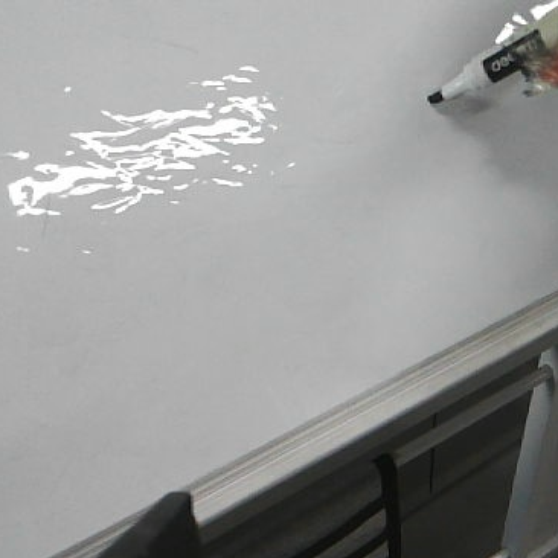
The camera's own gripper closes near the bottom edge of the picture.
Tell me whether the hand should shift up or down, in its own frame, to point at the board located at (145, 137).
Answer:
Up
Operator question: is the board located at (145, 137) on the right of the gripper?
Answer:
No
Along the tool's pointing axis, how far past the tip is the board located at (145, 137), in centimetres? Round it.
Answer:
21 cm
